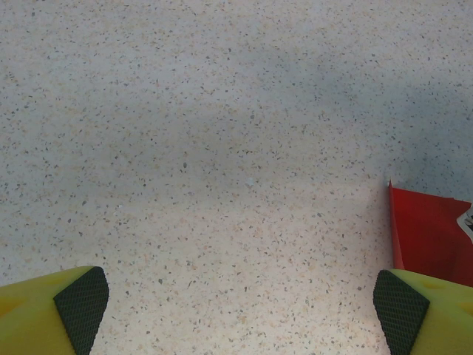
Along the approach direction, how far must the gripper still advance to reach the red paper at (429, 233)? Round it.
approx. 16 cm
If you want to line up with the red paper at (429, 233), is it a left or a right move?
right
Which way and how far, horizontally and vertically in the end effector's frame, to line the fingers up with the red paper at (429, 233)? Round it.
18 cm right, 10 cm down
